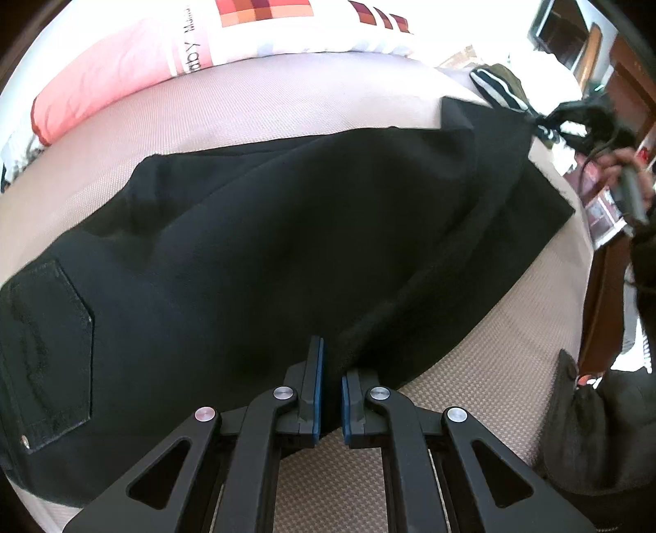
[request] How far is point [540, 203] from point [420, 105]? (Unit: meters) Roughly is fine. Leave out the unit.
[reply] 0.22
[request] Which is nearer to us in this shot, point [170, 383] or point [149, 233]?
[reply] point [170, 383]
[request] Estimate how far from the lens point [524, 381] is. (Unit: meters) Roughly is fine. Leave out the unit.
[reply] 0.13
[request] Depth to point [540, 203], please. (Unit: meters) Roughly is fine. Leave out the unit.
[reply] 0.19
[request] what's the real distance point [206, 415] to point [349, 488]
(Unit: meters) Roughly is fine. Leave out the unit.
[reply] 0.09
